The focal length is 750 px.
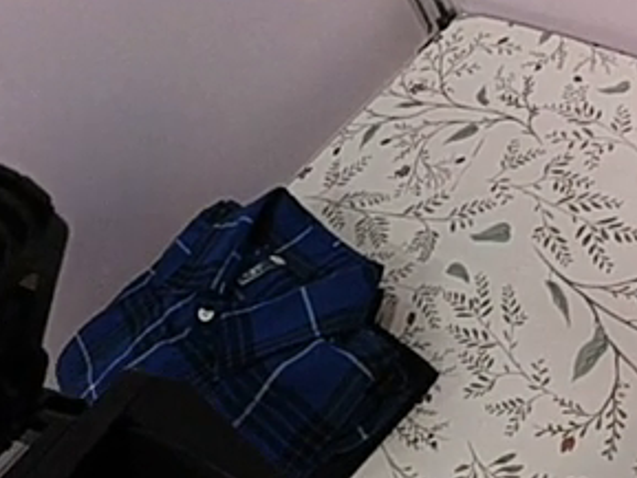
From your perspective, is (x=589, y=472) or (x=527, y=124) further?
(x=527, y=124)

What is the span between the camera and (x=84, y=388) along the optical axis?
1.820ft

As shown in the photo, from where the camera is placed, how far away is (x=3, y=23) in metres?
0.541

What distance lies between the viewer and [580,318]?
463 mm

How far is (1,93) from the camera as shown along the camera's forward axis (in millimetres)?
562

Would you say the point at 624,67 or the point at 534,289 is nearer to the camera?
the point at 534,289

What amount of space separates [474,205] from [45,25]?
1.214 feet

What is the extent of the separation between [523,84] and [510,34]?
0.080 m

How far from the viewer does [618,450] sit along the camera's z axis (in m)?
0.396

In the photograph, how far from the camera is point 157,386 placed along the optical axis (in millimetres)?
180

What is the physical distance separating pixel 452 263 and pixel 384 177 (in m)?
0.125

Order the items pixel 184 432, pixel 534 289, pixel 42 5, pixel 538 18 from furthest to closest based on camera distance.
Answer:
pixel 538 18
pixel 42 5
pixel 534 289
pixel 184 432

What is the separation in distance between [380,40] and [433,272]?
0.321 metres

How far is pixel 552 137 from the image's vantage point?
0.573m

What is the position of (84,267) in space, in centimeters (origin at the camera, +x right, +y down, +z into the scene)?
(-21.4, 2.5, 66.6)

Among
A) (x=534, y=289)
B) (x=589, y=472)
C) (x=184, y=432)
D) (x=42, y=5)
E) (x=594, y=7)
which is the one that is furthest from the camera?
(x=594, y=7)

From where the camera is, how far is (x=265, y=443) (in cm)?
46.0

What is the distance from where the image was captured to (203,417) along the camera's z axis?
0.580 ft

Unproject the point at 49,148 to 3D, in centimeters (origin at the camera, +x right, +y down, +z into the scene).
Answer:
(-22.6, -7.7, 60.3)

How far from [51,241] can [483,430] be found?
38.5 cm

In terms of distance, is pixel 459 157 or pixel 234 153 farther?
pixel 234 153

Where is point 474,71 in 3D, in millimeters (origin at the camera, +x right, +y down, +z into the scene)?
(142, -154, 667)

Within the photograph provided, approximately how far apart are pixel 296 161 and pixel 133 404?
60.2 centimetres
